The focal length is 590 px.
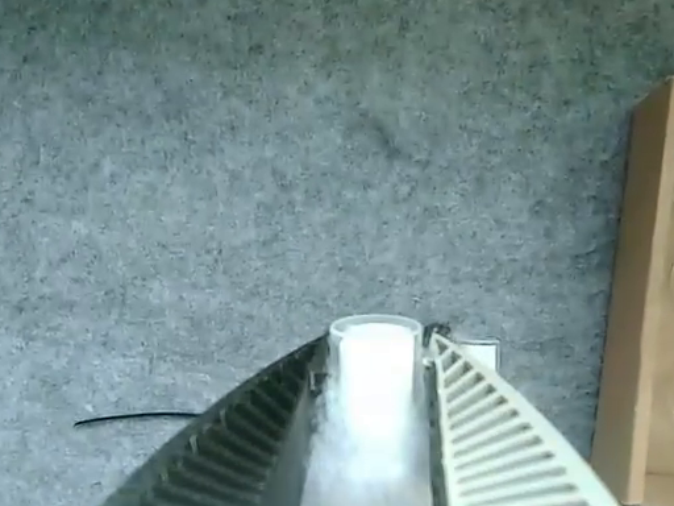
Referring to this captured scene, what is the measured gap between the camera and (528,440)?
0.317ft

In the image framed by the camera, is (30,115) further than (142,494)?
Yes

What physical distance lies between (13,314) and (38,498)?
0.084m

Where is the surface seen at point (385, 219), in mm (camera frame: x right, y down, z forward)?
(21, -14, 254)

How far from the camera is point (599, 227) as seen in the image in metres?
0.244

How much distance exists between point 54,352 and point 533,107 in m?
0.234

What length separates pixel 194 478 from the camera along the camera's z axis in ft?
0.298

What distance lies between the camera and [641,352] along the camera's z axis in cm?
20.3

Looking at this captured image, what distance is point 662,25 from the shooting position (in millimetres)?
242

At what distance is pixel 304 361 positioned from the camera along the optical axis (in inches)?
5.12

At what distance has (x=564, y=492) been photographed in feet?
0.275

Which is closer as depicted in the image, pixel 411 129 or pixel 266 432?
pixel 266 432

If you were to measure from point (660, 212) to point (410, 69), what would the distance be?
0.372 ft

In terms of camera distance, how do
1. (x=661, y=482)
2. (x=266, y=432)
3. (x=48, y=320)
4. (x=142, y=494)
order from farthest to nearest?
(x=48, y=320) → (x=661, y=482) → (x=266, y=432) → (x=142, y=494)

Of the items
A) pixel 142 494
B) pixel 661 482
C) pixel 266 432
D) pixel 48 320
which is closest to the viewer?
pixel 142 494

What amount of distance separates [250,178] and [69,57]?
3.86 inches

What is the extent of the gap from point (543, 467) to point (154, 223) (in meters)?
0.213

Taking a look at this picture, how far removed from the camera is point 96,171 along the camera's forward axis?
10.55 inches

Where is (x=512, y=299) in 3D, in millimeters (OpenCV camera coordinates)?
(74, 20, 247)

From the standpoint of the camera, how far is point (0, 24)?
27.3 cm

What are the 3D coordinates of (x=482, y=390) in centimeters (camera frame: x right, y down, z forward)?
(2.8, 2.6, 11.4)

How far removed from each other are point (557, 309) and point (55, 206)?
0.731 ft

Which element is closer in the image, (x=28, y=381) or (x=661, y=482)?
(x=661, y=482)
